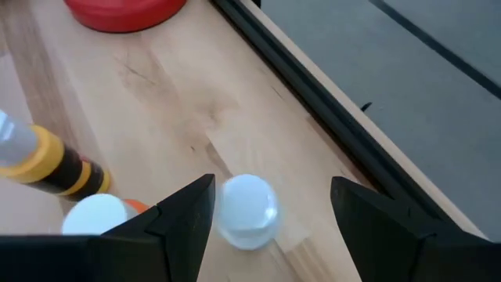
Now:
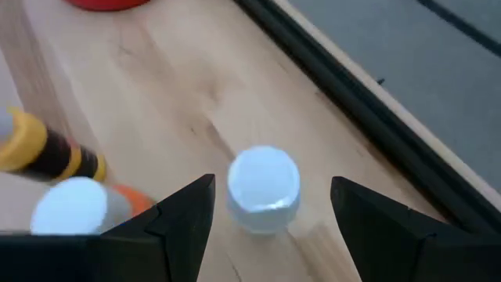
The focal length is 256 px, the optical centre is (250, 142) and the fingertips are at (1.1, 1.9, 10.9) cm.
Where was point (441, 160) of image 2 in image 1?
[419, 187]
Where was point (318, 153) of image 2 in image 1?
[307, 175]
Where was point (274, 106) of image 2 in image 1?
[269, 129]
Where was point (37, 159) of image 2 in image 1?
[52, 172]
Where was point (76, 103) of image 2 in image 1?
[85, 118]
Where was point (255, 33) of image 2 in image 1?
[252, 58]
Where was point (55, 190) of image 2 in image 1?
[80, 205]
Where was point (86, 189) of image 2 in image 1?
[106, 204]
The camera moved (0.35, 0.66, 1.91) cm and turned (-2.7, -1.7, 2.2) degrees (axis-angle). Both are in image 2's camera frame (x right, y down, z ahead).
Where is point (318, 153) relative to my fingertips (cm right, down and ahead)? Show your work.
In image 1: (307, 175)
Lens distortion: small
Corrected for the turn = (307, 175) rotated by (2.7, 1.7, -2.2) degrees = (316, 161)
Parallax in y = 161 - 153 = 8 px, too small to triangulate
Depth by eye ≈ 19.9 cm
Right of the camera = (x - centre x) * depth / focal length = (318 - 250) * 19.9 / 256 = 5.3 cm
Down from the camera = (y - centre y) * depth / focal length = (153 - 142) * 19.9 / 256 = 0.9 cm
Offset = (right, down, depth) - fingertips = (5.3, 0.9, 19.9) - (1.1, 1.9, 10.9) = (4.2, -1.0, 9.0) cm
Between the fingers? no
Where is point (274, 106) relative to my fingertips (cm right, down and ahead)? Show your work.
In image 1: (269, 129)
Lens distortion: small
Corrected for the turn = (269, 129) rotated by (2.7, 1.7, -2.2) degrees = (276, 116)
Parallax in y = 116 - 106 = 10 px
Pixels from centre = 116 - 142 = -26 px
Depth = (focal length * move down - pixels from centre * move ahead) / parallax = (256 * 0.66 - (-26) * 1.91) / 10 = (168.96 - (-49.66)) / 10 = 218.62 / 10 = 21.9 cm
Right of the camera = (x - centre x) * depth / focal length = (274 - 250) * 21.9 / 256 = 2.1 cm
Down from the camera = (y - centre y) * depth / focal length = (106 - 142) * 21.9 / 256 = -3.1 cm
Offset = (right, down, depth) - fingertips = (2.1, -3.1, 21.9) - (1.1, 1.9, 10.9) = (1.0, -5.0, 11.0) cm
Between the fingers? no
